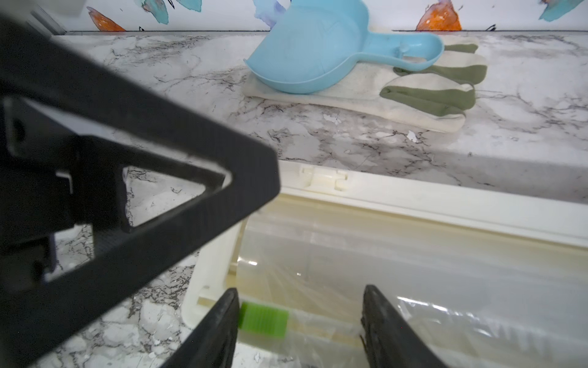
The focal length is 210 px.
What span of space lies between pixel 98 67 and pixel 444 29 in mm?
387

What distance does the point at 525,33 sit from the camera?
0.244 metres

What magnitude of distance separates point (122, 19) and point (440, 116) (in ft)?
1.694

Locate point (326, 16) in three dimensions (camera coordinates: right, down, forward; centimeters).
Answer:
(4.0, -19.9, 26.5)

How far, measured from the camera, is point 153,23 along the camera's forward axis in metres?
0.356

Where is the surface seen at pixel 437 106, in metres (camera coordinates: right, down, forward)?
(0.143, -0.071, 0.207)

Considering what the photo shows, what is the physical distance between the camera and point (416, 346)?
63 mm

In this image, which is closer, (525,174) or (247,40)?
(525,174)

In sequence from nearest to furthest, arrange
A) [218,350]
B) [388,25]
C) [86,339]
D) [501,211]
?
1. [218,350]
2. [501,211]
3. [86,339]
4. [388,25]

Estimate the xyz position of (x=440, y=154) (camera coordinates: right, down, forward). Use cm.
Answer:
(14.1, -2.6, 19.9)

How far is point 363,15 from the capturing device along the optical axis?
0.768 ft

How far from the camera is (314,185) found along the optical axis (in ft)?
0.410

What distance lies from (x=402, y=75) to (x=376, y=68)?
29mm

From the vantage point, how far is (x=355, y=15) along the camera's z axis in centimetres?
24.6

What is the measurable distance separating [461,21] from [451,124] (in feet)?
0.592

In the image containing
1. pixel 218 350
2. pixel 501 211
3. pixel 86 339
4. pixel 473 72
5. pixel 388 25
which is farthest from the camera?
pixel 388 25

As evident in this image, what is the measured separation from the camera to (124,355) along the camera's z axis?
0.168m

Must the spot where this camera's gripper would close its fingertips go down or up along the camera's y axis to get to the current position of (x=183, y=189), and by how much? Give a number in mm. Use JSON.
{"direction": "up", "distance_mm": 44}

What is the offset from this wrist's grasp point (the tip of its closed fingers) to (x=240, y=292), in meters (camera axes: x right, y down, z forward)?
(-0.031, 0.007, 0.021)

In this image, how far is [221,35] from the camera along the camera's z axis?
30.9cm

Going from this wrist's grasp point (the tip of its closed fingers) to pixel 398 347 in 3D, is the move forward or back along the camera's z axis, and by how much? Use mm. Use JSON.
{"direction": "back", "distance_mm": 31}

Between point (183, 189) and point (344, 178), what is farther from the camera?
point (183, 189)

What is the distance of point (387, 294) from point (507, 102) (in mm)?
233

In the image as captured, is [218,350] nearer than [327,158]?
Yes

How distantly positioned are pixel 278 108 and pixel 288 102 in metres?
0.014

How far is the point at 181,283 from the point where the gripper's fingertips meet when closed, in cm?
13.9

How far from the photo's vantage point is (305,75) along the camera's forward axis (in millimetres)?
242
